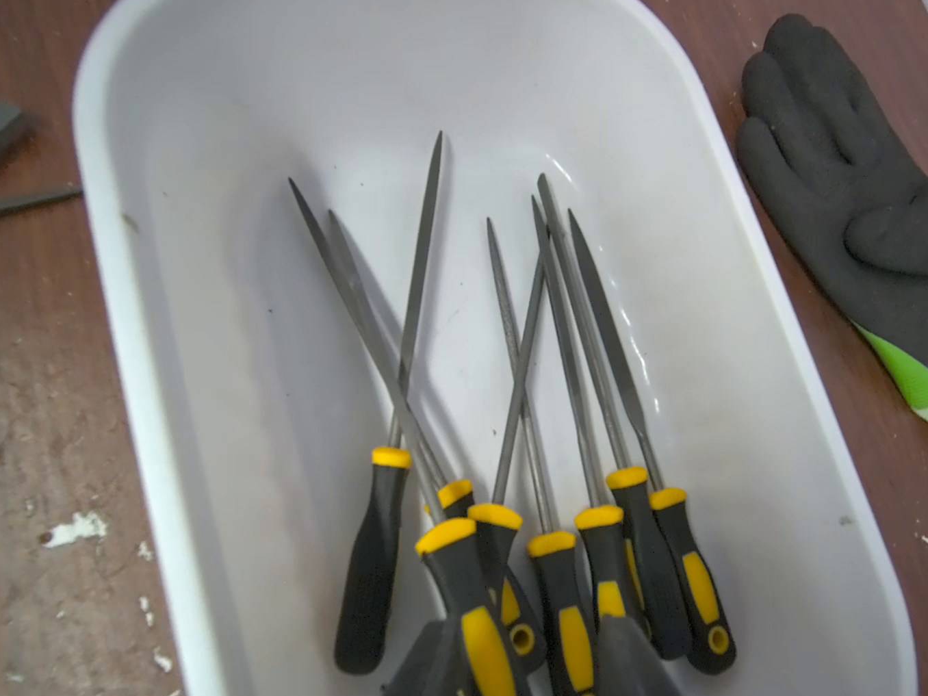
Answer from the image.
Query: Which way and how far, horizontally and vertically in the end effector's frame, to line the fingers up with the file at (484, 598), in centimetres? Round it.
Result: left: 1 cm and down: 2 cm
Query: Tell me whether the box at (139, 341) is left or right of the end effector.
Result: left
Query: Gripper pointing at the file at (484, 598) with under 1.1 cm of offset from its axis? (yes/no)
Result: no
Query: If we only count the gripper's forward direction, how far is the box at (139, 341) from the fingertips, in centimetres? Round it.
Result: around 2 cm
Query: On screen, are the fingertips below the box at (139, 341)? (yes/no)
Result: yes
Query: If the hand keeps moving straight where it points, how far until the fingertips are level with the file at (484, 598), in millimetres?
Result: around 29 mm
